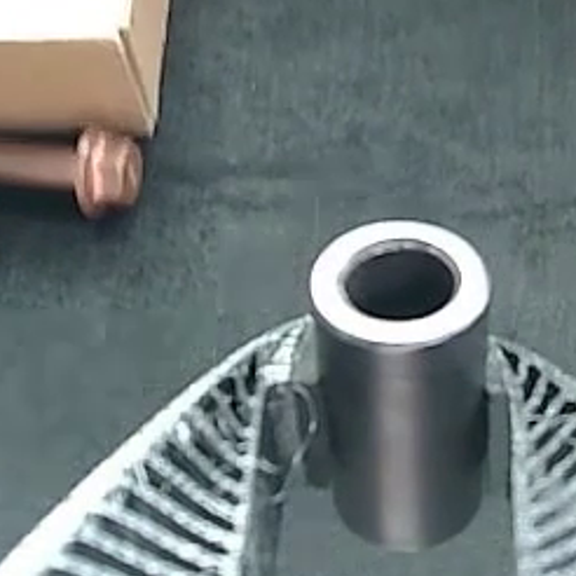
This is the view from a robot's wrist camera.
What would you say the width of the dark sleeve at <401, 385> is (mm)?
18 millimeters, roughly.
